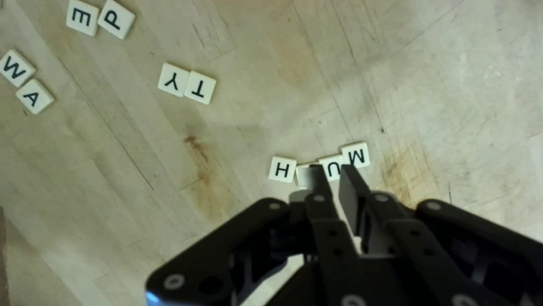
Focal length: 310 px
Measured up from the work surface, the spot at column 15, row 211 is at 0 millimetres.
